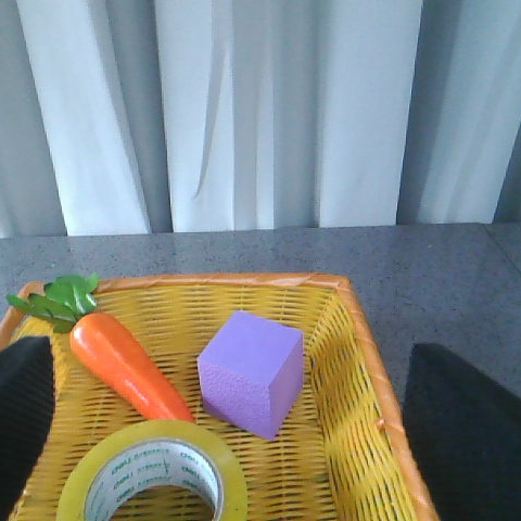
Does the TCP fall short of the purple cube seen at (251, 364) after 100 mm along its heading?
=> Yes
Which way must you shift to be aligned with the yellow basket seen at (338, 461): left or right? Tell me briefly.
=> Right, I think.
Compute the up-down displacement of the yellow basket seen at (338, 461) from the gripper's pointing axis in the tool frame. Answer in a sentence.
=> That's 203 mm down, gripper frame.
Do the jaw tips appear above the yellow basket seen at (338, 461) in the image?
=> Yes.
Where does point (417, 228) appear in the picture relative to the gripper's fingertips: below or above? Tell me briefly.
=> Point (417, 228) appears above the gripper's fingertips in the picture.
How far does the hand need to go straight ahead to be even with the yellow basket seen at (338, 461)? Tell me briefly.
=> 205 mm ahead.
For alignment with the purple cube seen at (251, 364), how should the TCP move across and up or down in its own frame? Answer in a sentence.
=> It's 9 mm right and 144 mm down.
